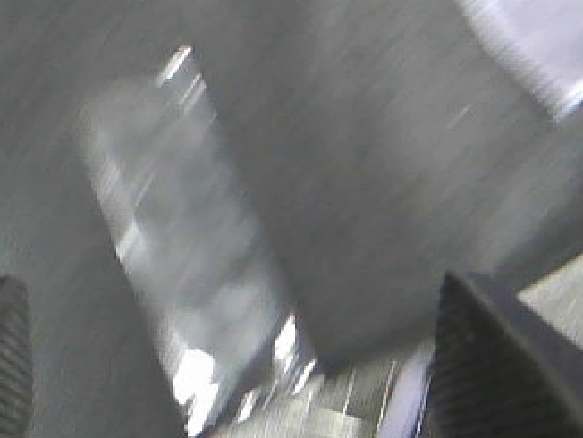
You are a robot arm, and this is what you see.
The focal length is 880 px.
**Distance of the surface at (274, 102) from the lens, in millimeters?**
340 mm

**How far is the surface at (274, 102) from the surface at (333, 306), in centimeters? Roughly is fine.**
8 cm

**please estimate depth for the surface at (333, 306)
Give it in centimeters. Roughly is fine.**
33 cm

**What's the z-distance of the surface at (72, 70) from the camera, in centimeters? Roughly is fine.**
34 cm

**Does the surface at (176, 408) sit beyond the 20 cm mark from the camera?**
yes

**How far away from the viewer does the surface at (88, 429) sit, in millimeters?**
319 mm

